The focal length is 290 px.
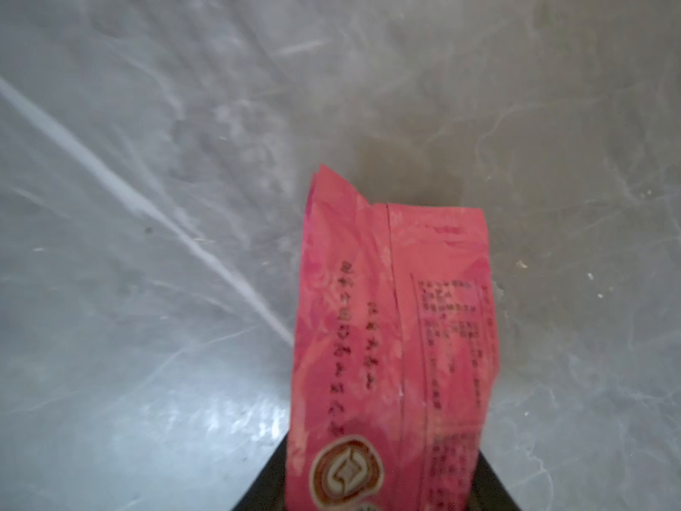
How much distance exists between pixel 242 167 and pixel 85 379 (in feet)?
0.28

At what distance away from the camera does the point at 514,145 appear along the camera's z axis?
9.8 centimetres

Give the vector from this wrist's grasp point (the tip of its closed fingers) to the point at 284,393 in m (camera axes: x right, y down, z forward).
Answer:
(-0.031, -0.003, 0.015)

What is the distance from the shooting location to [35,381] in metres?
0.11

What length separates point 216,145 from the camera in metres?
0.10

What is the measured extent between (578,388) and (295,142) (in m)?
0.14

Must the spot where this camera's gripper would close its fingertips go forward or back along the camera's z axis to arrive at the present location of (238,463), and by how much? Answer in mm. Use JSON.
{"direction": "forward", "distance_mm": 19}

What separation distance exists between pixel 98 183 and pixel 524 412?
0.570 ft

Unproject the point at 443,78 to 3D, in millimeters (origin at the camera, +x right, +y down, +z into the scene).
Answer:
(36, -57, 96)

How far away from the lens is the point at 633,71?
0.311 ft

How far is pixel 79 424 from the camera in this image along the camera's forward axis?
0.11m

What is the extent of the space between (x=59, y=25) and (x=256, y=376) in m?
0.12

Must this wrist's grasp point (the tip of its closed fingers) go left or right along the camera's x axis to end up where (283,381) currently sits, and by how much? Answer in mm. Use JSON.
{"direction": "left", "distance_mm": 32}

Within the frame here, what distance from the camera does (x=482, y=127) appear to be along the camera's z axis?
0.10 meters

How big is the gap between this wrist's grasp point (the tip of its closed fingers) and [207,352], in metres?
0.06

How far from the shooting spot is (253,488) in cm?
6.4

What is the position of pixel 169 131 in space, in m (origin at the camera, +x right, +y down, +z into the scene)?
(-0.053, -0.037, 0.098)

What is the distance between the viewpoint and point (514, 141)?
0.321ft

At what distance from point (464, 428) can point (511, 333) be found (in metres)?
0.06

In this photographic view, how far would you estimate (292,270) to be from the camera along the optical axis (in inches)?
4.09

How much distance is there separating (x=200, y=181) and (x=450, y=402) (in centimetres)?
9.6

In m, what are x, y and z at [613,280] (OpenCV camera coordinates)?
(0.111, 0.010, 0.105)
